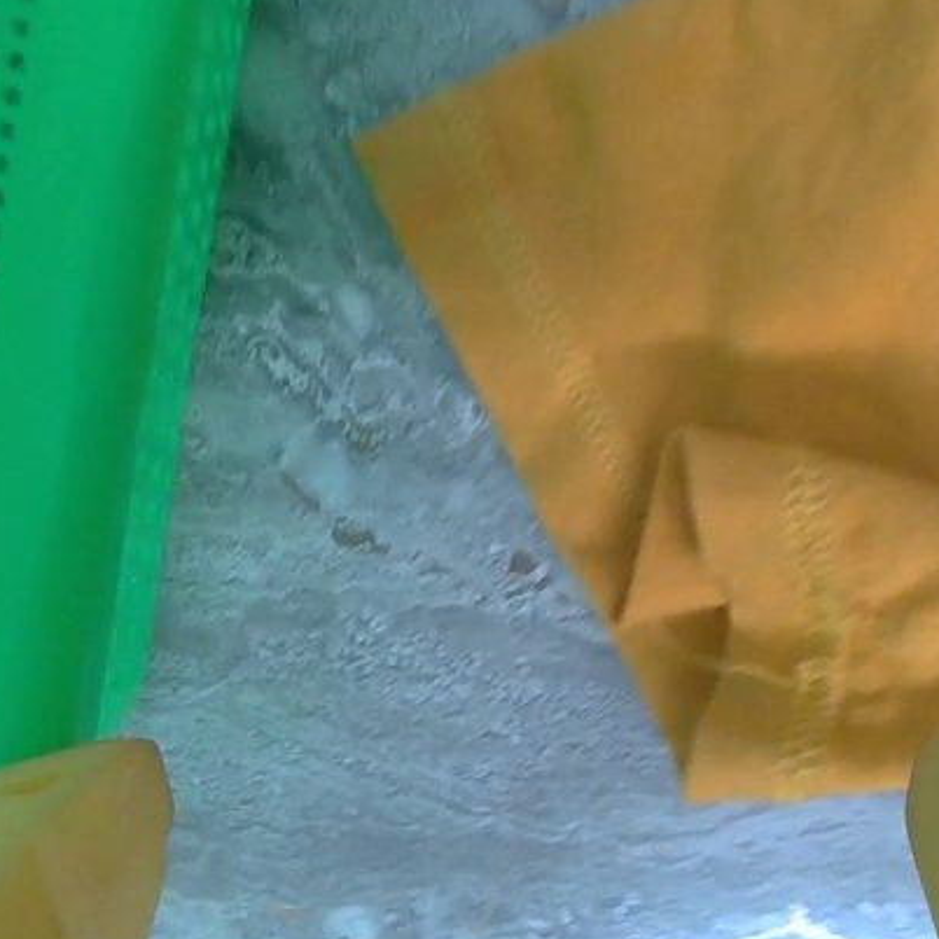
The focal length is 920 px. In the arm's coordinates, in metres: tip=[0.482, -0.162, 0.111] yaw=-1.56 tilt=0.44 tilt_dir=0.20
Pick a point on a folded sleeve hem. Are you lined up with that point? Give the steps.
Folded sleeve hem: pixel (814, 582)
Going straight down, the gripper lands at: (572, 614)
Gap right in the image ≈ 0.041 m
Gap up in the image ≈ 0.011 m
Image right, in the arm's axes = (cos(yaw), sin(yaw)) = (cos(-1.56), sin(-1.56)) = (0.011, -1.000)
Image up, in the arm's axes = (-sin(yaw), cos(yaw)) = (1.000, 0.011)
Move = gap right × image right + gap up × image up = 0.041 × (0.011, -1.000) + 0.011 × (1.000, 0.011) = (0.011, -0.041) m
Target = tip + move = (0.482, -0.162) + (0.011, -0.041) = (0.493, -0.203) m
Distance to move = √(0.011² + (-0.041)²) = 0.042 m
Lined up (within 0.02 m)? 0.042 ≥ 0.02, so no
